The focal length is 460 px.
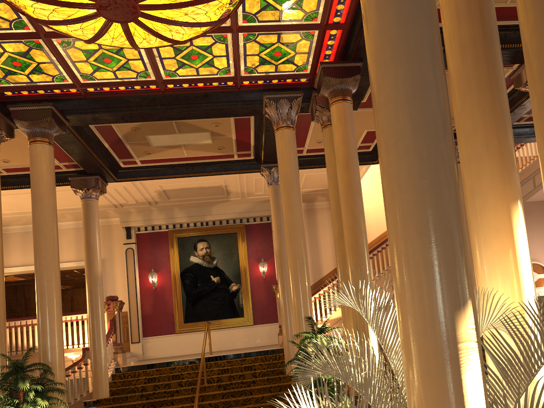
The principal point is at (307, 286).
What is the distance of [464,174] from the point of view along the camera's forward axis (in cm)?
309

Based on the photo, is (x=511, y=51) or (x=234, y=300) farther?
(x=234, y=300)

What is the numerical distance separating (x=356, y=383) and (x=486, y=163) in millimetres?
1633

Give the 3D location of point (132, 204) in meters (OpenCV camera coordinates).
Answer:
(-5.42, -2.51, 14.16)

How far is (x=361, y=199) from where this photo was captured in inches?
276

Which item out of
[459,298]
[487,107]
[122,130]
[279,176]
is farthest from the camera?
[122,130]

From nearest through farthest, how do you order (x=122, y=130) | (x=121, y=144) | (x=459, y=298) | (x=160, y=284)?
1. (x=459, y=298)
2. (x=122, y=130)
3. (x=121, y=144)
4. (x=160, y=284)

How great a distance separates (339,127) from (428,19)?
16.8 feet

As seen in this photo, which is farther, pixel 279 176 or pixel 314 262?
pixel 314 262

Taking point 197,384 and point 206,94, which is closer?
point 206,94

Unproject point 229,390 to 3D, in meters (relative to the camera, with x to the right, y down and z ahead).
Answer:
(-1.69, 2.29, 10.11)

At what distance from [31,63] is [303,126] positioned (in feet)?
16.3

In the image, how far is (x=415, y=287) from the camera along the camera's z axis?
198 centimetres

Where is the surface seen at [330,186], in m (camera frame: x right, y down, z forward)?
(0.36, -1.70, 7.86)

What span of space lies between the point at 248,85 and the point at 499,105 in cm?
587

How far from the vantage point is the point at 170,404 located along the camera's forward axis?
984cm

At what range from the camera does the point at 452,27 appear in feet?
10.2

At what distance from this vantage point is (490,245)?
2.93 m

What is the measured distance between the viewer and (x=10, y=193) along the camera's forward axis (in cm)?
1206

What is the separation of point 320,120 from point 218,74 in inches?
72.4

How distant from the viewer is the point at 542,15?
223cm

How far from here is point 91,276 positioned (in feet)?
33.6

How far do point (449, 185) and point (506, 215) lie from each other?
110cm
